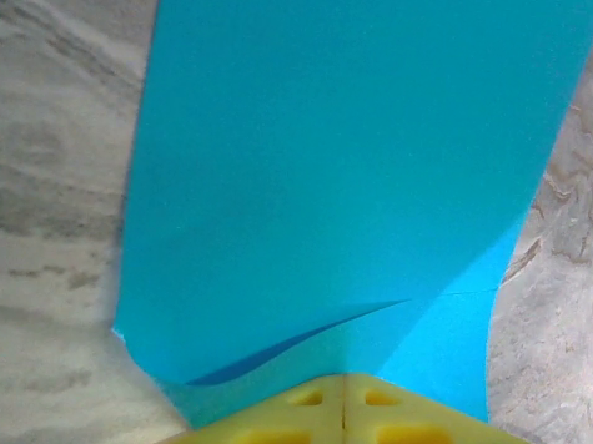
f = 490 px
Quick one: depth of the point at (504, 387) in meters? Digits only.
0.158
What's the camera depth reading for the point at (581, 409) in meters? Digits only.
0.249
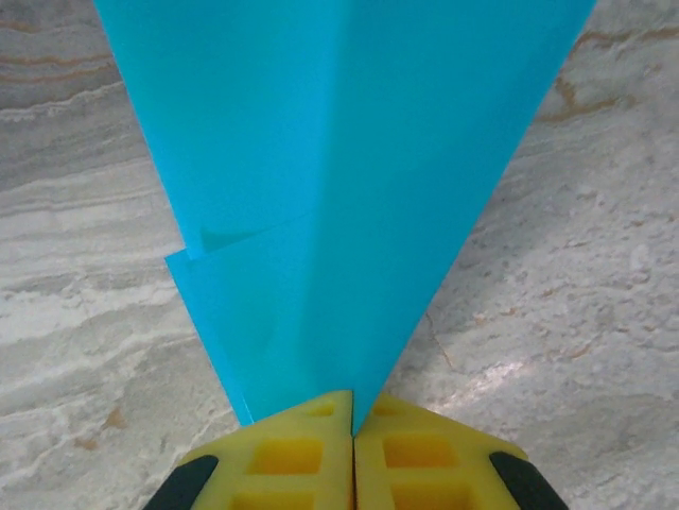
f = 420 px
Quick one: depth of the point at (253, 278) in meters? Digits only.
0.088
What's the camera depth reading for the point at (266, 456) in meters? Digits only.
0.069
